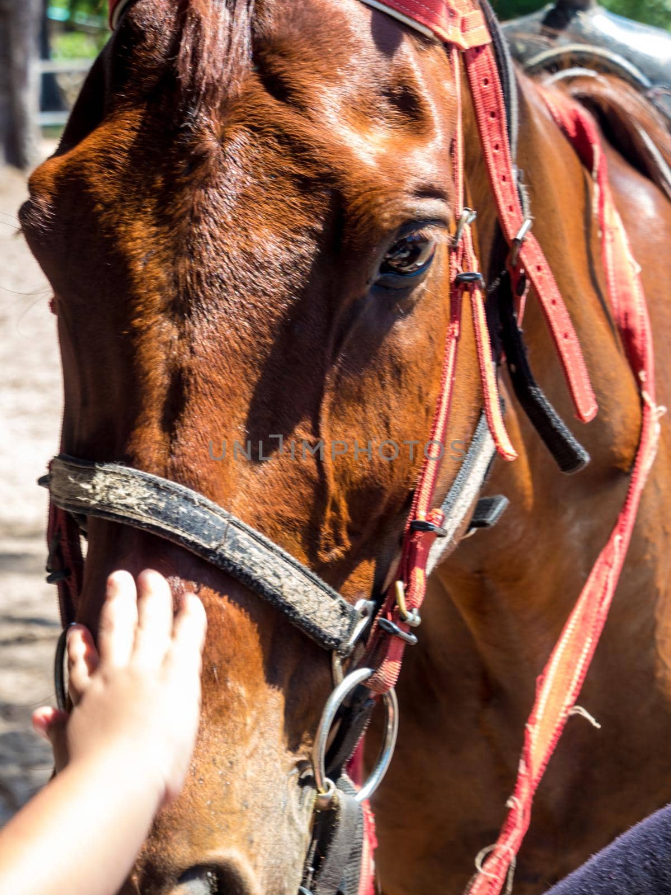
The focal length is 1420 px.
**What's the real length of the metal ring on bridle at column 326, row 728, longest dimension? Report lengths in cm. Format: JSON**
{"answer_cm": 7.6}

